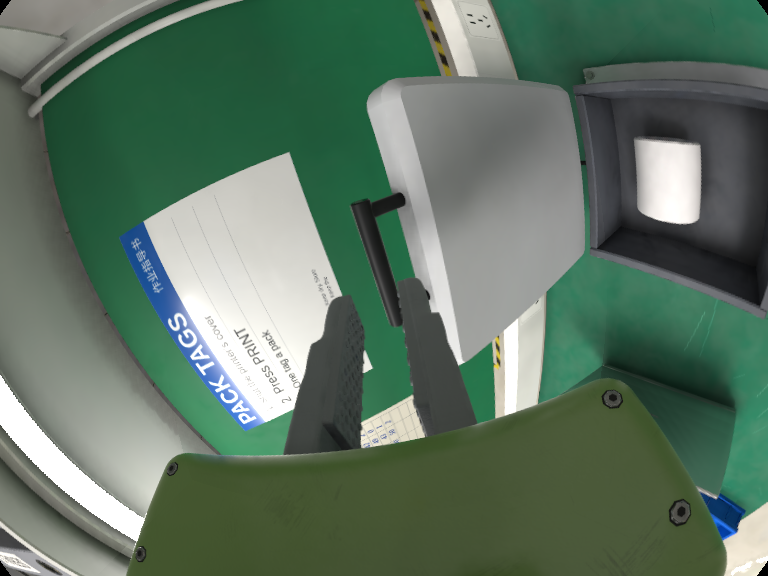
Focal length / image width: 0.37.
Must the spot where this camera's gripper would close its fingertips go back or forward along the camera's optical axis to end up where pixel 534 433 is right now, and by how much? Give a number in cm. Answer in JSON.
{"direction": "back", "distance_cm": 10.9}

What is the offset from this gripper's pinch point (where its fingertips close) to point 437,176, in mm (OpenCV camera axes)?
(34, -69, 14)

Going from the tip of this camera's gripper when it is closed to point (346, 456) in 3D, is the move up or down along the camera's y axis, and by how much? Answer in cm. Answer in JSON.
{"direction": "down", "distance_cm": 2.8}

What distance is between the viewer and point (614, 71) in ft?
0.709

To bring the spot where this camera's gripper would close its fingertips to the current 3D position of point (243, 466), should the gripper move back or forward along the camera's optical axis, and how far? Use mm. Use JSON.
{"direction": "back", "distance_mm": 101}

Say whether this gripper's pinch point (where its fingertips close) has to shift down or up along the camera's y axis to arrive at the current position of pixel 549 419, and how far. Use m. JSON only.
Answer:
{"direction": "down", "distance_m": 0.020}

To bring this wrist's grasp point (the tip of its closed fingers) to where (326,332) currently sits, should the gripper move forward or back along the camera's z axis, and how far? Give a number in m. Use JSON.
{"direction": "back", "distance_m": 0.041}

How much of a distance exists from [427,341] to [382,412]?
1.291ft

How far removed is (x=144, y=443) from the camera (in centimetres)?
20.2

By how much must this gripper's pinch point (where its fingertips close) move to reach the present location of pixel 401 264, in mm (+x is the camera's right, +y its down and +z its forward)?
(25, -32, 217)

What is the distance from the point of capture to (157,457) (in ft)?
0.688

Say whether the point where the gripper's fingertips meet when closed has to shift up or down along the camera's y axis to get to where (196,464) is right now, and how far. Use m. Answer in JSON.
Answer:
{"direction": "down", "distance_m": 0.038}

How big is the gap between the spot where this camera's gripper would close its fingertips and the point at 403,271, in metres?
0.225

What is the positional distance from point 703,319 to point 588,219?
273mm

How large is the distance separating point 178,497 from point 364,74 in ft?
1.220

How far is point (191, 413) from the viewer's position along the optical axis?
29.3 cm

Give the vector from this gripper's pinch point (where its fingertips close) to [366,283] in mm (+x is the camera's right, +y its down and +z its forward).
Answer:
(-19, -8, 204)

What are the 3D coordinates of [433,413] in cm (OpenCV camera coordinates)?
(1.1, 2.9, 6.1)

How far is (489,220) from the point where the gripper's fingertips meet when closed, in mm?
105

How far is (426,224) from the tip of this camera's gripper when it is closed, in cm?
5.5
